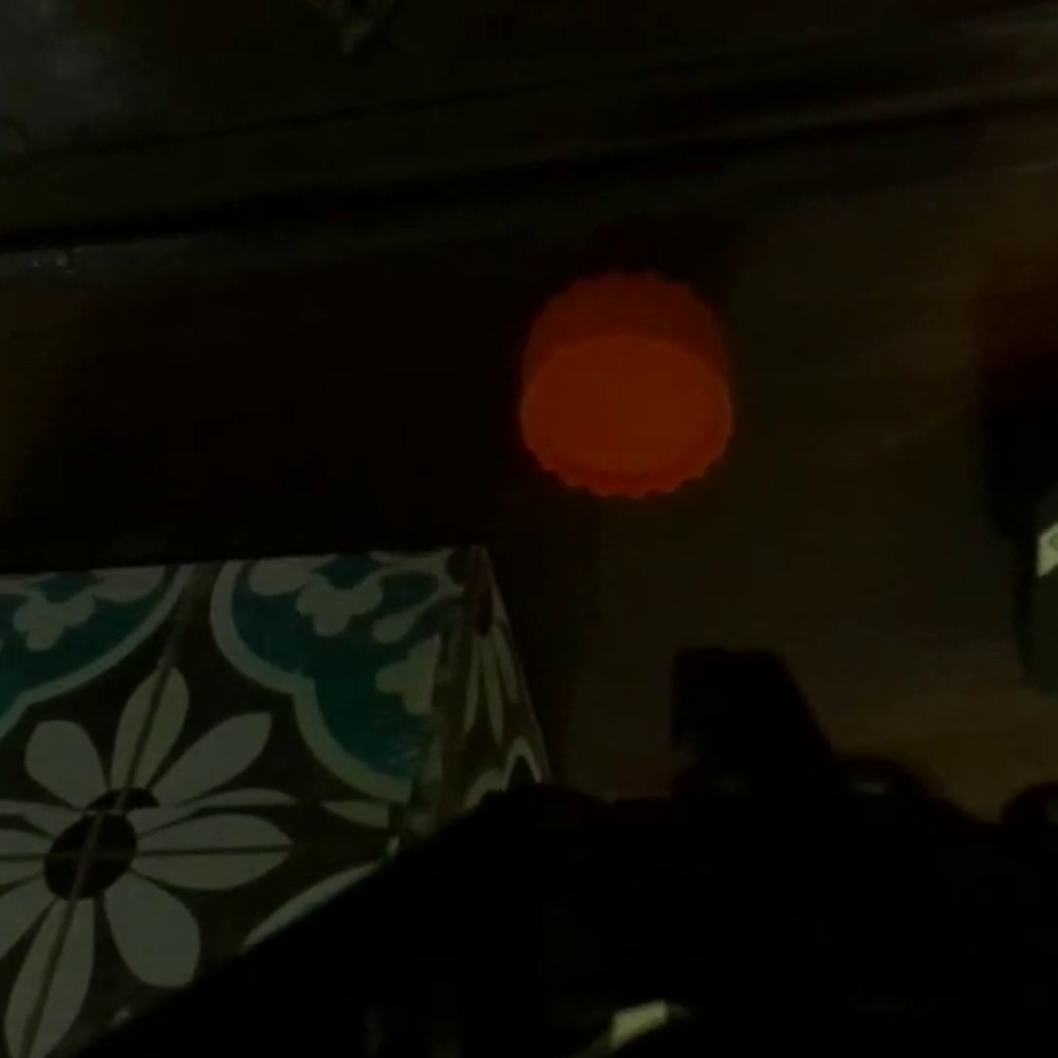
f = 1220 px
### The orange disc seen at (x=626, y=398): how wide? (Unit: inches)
It measures about 1.2 inches.

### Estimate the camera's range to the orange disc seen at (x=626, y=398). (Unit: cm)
18.1 centimetres or so.

